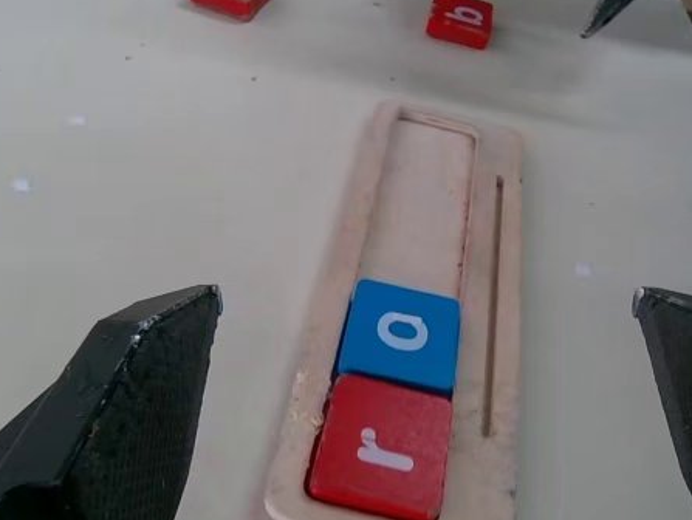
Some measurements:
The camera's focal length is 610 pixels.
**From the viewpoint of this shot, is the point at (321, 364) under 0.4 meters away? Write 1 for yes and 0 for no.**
1

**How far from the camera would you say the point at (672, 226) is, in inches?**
8.8 inches.

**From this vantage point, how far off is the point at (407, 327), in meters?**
0.167 meters.

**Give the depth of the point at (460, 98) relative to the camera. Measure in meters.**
0.259 meters.

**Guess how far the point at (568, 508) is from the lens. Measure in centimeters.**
14.6 centimeters.

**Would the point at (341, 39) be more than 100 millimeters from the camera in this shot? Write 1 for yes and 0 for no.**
1

